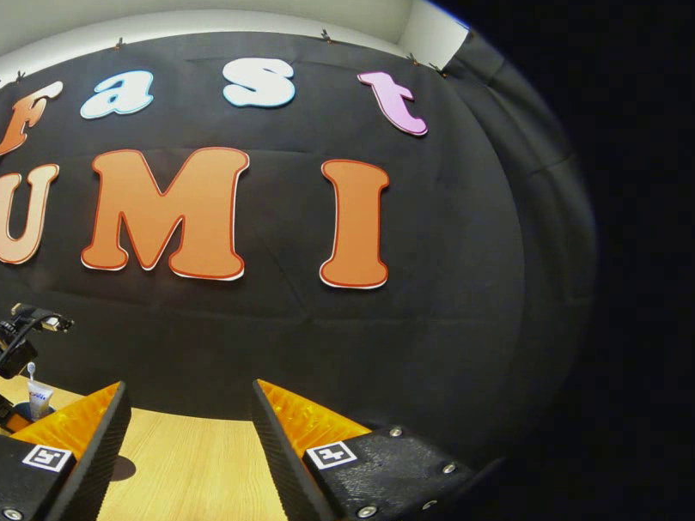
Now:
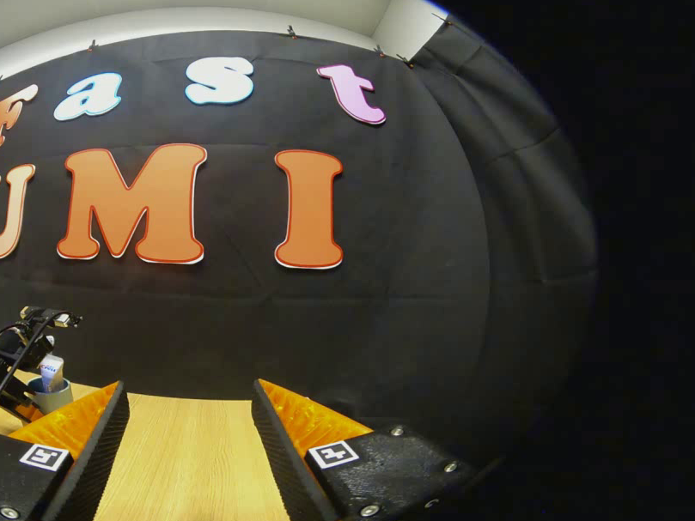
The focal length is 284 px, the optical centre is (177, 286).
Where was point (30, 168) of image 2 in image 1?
[54, 168]
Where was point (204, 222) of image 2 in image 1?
[244, 235]
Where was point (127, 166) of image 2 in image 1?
[161, 170]
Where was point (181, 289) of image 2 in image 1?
[217, 307]
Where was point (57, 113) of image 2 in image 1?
[84, 111]
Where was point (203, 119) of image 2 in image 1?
[242, 123]
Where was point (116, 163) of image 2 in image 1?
[149, 166]
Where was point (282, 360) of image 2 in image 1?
[317, 383]
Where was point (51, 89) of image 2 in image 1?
[77, 86]
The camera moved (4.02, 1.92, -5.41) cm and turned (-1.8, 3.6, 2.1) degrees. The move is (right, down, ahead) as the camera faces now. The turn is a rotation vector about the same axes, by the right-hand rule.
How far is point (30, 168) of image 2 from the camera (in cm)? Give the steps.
Match in image 1: (54, 168)
Lens distortion: too large to triangulate
Estimated depth ≈ 72.1 cm
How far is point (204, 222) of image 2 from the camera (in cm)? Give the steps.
Match in image 1: (244, 235)
Lens distortion: too large to triangulate
Estimated depth ≈ 62.8 cm
